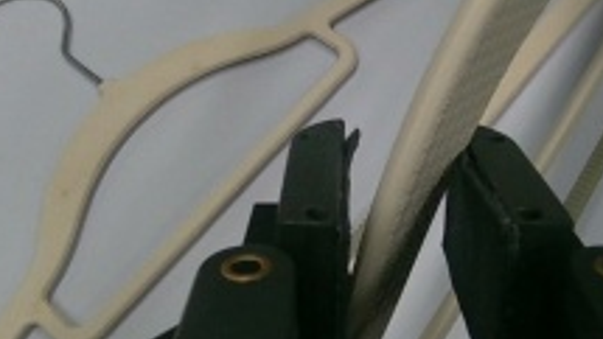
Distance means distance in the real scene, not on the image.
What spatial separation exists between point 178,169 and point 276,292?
171mm

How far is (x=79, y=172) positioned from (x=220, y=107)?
0.058m

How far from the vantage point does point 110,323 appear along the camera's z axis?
210 mm

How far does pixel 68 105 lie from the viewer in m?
0.251

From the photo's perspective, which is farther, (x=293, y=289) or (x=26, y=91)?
(x=26, y=91)

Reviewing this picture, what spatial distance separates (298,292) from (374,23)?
0.633ft

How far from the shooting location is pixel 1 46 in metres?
0.267

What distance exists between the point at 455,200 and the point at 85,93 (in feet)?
0.648

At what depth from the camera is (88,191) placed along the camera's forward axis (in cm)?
23.1

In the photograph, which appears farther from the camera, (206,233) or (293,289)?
(206,233)

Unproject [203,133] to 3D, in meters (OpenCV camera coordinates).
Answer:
(-0.038, -0.014, 0.239)

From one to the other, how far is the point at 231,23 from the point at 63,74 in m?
0.073

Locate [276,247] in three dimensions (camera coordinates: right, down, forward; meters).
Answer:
(-0.003, 0.010, 0.080)

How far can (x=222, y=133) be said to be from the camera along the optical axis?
23.8 centimetres

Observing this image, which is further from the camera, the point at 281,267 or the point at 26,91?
the point at 26,91

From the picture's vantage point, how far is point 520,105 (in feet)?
0.758

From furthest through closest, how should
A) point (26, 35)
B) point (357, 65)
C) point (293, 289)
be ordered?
point (26, 35)
point (357, 65)
point (293, 289)

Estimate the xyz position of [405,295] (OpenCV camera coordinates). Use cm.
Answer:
(3.5, 4.2, 20.5)

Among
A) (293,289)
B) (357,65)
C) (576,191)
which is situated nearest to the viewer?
(293,289)

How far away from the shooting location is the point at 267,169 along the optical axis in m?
0.230

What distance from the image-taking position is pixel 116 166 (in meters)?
0.237

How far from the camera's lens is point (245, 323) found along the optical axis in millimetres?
65

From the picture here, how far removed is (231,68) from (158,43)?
0.035 meters
